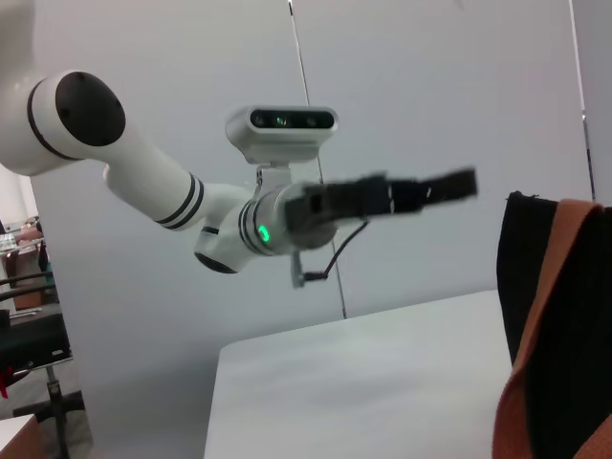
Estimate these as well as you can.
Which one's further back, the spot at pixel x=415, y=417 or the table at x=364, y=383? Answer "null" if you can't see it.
the table at x=364, y=383
